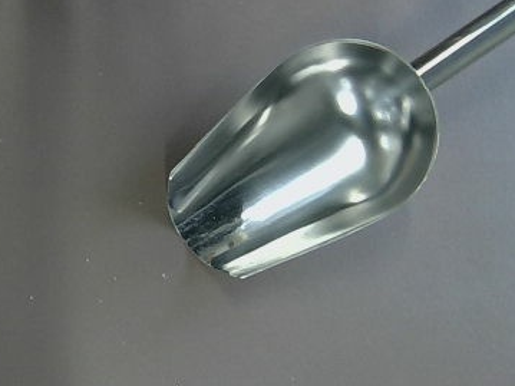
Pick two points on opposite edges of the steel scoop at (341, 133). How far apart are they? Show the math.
Physical span ≈ 20.5 cm
Edge pixels: (195, 255), (494, 6)
Span in pixels = √((494 - 195)² + (255 - 6)²) = 389 px
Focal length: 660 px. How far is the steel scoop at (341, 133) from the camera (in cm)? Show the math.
Distance = focal length · physical span / span in pixels = 660 · 20.5 / 389 = 34.8 cm
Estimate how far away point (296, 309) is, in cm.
37.5
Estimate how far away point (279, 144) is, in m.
0.36
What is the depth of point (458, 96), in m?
0.38
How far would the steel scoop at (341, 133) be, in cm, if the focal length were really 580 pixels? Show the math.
Distance = focal length · physical span / span in pixels = 580 · 20.5 / 389 = 30.6 cm
